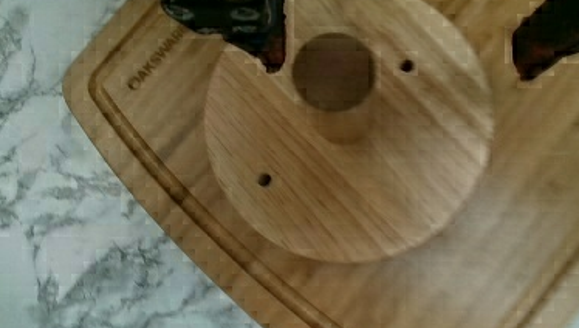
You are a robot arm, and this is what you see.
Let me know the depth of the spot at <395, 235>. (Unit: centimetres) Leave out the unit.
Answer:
22.2
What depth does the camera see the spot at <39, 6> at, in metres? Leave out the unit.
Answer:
0.325
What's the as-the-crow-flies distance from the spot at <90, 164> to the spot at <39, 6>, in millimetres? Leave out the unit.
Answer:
117
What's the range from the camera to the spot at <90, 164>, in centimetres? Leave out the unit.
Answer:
30.0
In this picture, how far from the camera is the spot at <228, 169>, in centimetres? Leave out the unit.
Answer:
24.0
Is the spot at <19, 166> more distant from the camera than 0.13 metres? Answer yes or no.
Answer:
Yes.
